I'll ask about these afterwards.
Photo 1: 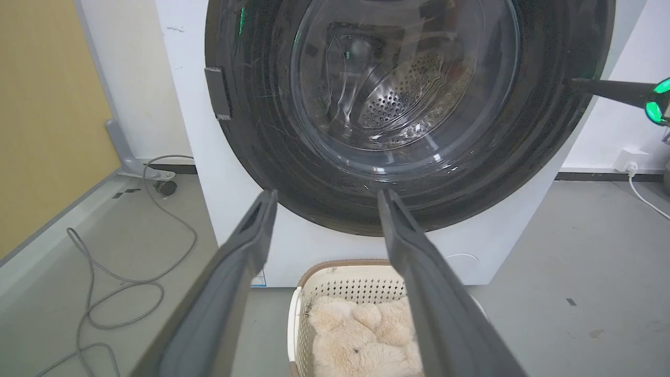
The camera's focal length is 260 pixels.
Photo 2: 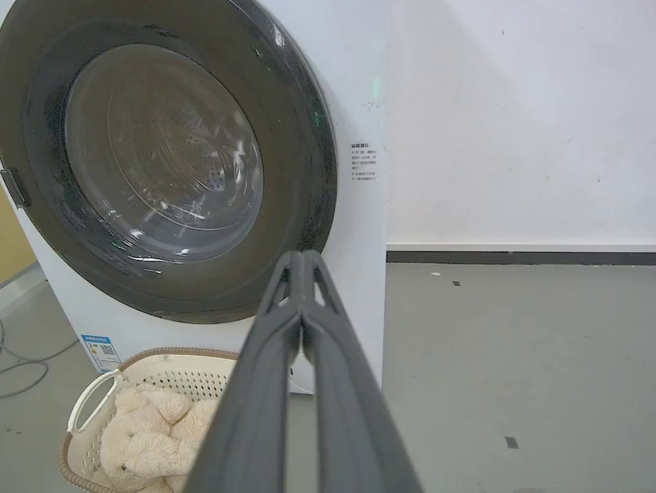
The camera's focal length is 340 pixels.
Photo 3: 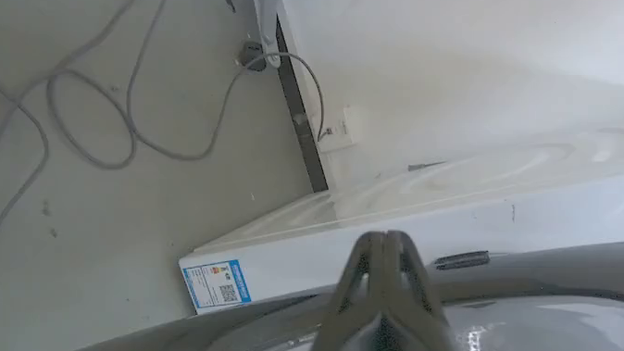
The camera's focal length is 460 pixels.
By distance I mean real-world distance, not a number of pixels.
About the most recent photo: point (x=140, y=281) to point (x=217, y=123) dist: 0.374 m
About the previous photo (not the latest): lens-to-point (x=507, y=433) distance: 0.618 m
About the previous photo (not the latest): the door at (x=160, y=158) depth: 0.506 m
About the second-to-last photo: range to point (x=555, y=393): 0.683 m
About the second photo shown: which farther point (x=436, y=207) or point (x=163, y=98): point (x=436, y=207)
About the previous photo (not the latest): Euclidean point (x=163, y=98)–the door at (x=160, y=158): 0.095 m
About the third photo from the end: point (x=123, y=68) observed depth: 0.820 m
